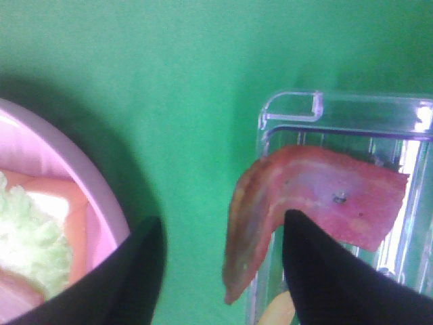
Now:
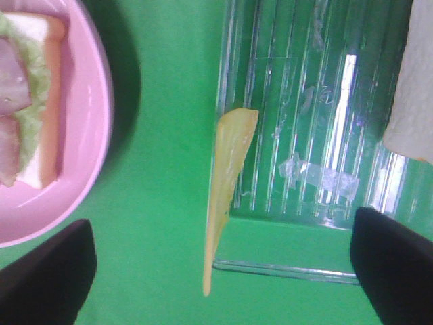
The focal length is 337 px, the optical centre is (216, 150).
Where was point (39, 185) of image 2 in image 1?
out of view
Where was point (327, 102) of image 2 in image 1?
hidden
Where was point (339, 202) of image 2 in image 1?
out of view
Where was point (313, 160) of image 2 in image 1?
out of view
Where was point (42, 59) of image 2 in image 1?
[65, 235]
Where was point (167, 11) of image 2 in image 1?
[195, 175]
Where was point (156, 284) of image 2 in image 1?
out of view
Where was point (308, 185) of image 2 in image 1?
out of view
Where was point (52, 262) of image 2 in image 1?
on the gripper
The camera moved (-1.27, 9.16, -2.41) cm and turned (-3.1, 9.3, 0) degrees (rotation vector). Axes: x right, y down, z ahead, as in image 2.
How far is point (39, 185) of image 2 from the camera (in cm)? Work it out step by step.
Match in image 1: out of view, so can't triangulate
Depth by eye ≈ 22.4 cm
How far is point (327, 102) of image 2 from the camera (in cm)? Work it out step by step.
Match in image 1: hidden, so can't triangulate
Depth by eye ≈ 21.7 cm
